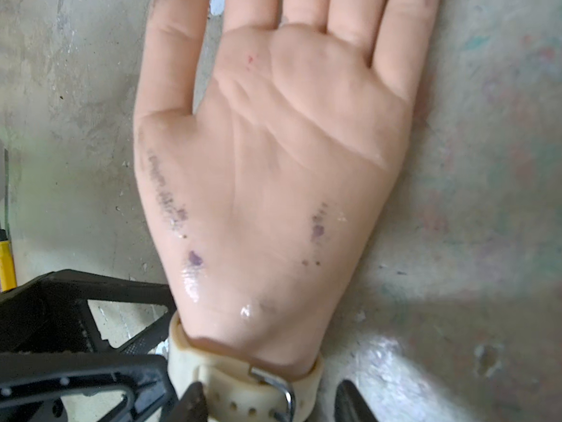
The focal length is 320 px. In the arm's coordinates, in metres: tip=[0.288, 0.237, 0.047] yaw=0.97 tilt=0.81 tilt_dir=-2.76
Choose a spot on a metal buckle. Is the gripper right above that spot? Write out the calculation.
Metal buckle: at (265, 377)
Going straight down, the gripper lands at: (269, 400)
Offset right in the image ≈ 0.000 m
Offset up in the image ≈ 0.007 m
Image right, in the arm's axes = (cos(yaw), sin(yaw)) = (cos(0.97), sin(0.97)) = (0.565, 0.825)
Image up, in the arm's axes = (-sin(yaw), cos(yaw)) = (-0.825, 0.565)
Move = offset right × image right + offset up × image up = 0.000 × (0.565, 0.825) + 0.007 × (-0.825, 0.565) = (-0.006, 0.004) m
Goal = tip + move = (0.288, 0.237) + (-0.006, 0.004) = (0.282, 0.241) m
Distance to move = √((-0.006)² + 0.004²) = 0.007 m
Lined up (within 0.02 m)? 0.007 < 0.02, so yes
